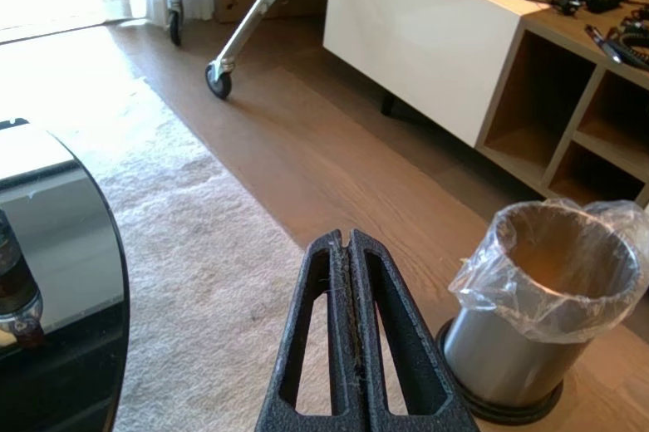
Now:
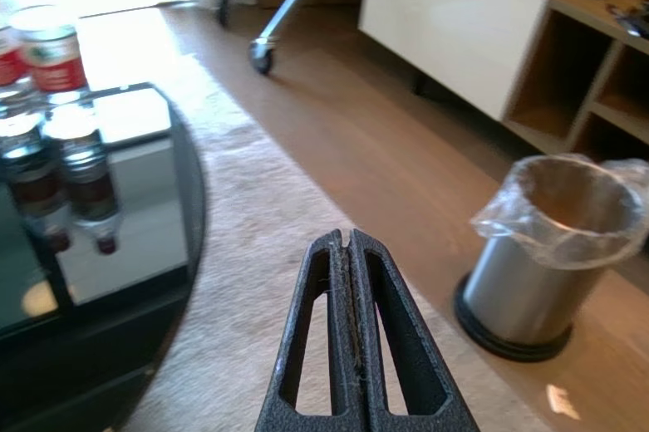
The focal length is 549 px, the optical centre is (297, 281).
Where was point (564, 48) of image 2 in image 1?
[539, 68]
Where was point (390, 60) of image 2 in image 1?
[356, 77]
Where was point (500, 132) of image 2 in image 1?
[475, 157]
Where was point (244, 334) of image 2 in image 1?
[201, 410]
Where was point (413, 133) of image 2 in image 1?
[382, 159]
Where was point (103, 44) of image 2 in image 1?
[39, 73]
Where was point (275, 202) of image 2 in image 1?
[235, 246]
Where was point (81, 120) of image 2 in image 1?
out of view
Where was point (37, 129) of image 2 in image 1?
out of view
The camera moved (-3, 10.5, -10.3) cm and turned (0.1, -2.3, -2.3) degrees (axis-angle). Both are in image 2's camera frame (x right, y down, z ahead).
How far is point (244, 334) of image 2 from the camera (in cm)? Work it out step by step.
Match in image 1: (201, 410)
Lens distortion: small
Corrected for the turn = (201, 410) rotated by (-0.1, 2.3, 2.3) degrees = (218, 407)
Parallax in y = 407 - 334 = 73 px
Pixels from centre = 407 - 281 = 126 px
Depth = (focal length × move down - pixels from centre × move ahead) / parallax = (549 × 10.5 - 126 × (-10.3)) / 73 = (5764.5 - (-1297.8)) / 73 = 7062.3 / 73 = 96.7 cm
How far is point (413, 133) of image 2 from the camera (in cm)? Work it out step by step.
Match in image 1: (382, 159)
Lens distortion: small
Corrected for the turn = (382, 159) rotated by (-0.1, 2.3, 2.3) degrees = (410, 163)
Parallax in y = 163 - 133 = 30 px
Pixels from centre = 163 - 281 = -118 px
Depth = (focal length × move down - pixels from centre × move ahead) / parallax = (549 × 10.5 - (-118) × (-10.3)) / 30 = (5764.5 - 1215.4) / 30 = 4549.1 / 30 = 151.6 cm
